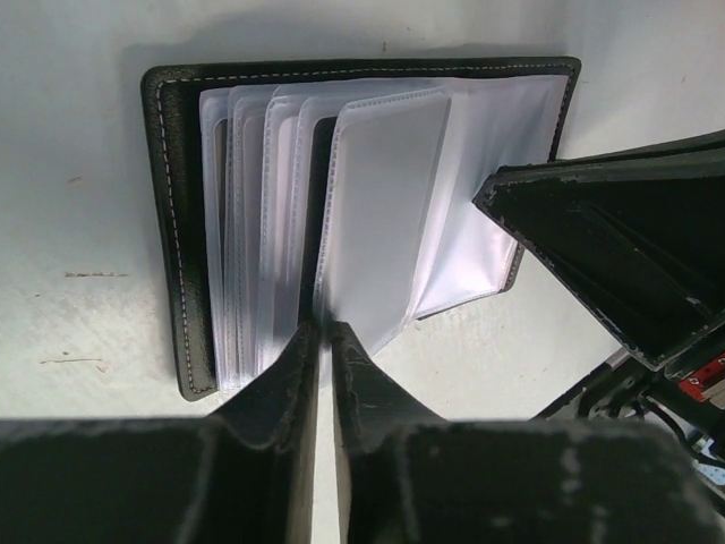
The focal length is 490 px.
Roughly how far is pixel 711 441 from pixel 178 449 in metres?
0.503

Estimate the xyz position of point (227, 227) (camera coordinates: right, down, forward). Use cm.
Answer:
(-3.7, -1.2, 13.1)

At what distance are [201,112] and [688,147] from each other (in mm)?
143

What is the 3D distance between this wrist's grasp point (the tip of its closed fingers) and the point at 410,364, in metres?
0.097

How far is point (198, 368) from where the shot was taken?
6.13 inches

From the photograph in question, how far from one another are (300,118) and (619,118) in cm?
17.8

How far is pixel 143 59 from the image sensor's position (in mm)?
107

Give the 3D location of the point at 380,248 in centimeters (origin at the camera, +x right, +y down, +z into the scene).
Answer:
(0.5, -0.7, 15.2)

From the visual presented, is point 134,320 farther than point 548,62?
No

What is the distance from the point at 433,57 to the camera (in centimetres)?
15.2

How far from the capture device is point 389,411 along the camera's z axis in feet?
0.267

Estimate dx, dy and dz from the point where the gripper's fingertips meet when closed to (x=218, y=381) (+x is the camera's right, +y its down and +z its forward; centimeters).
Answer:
(-3.7, 1.8, 1.0)

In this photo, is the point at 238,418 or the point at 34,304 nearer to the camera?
the point at 238,418

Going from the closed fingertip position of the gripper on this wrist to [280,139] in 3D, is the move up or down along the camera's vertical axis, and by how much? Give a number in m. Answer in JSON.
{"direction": "up", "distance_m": 0.050}

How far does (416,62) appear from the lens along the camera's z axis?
0.149 m

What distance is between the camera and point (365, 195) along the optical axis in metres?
0.135

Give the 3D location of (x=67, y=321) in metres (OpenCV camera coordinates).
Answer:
(-0.081, 0.014, 0.127)

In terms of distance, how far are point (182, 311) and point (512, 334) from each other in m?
0.197

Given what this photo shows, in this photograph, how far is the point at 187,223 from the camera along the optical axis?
128 mm

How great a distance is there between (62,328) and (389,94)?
0.112 meters

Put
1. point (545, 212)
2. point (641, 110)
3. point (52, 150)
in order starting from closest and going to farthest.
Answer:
1. point (52, 150)
2. point (545, 212)
3. point (641, 110)

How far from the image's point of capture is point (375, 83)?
0.462 feet

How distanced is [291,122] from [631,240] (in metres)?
0.112

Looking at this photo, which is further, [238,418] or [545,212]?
[545,212]

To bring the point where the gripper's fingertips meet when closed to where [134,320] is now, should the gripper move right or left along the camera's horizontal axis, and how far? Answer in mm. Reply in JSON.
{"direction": "left", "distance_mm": 56}

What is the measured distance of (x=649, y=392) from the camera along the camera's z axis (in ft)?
1.425

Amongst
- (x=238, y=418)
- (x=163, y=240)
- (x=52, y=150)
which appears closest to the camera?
(x=238, y=418)
